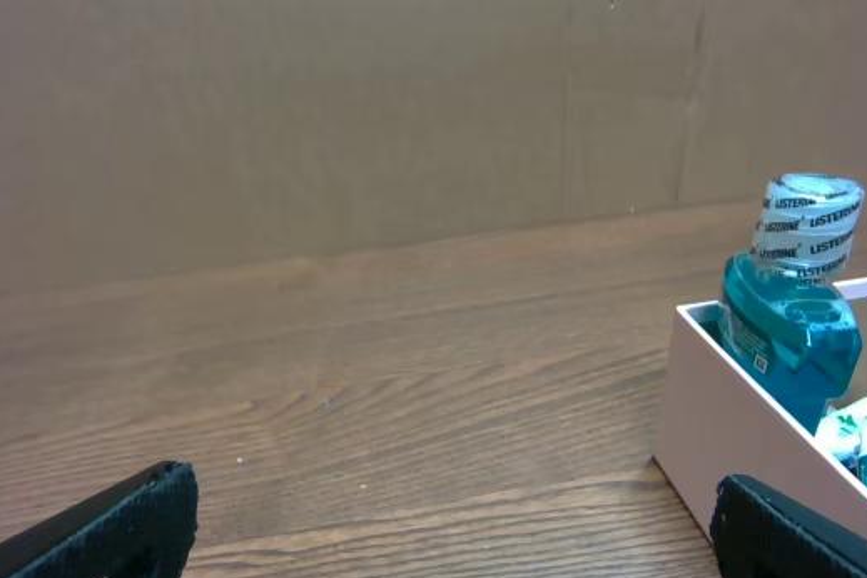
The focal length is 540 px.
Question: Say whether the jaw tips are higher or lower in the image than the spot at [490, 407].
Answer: lower

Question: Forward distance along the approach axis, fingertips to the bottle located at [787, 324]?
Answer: 4.3 in

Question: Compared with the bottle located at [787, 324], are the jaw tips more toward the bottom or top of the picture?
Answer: bottom

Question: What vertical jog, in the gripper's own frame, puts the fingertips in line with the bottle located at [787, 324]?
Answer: 1.0 in down

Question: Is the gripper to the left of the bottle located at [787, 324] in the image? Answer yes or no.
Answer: yes

